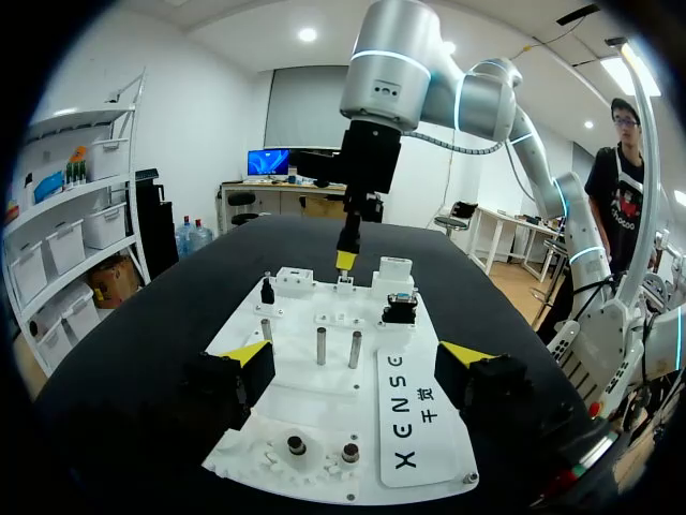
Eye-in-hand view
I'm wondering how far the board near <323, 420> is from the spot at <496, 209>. 3.07 metres.
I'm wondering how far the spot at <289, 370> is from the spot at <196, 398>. 0.14 metres.
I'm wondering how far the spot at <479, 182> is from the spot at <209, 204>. 3.28 metres.
